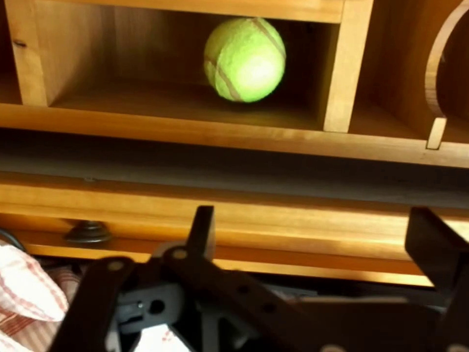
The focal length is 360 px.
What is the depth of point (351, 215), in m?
0.225
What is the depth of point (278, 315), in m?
0.081
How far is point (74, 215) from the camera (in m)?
0.219
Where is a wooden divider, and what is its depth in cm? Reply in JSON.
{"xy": [347, 63], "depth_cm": 23.5}
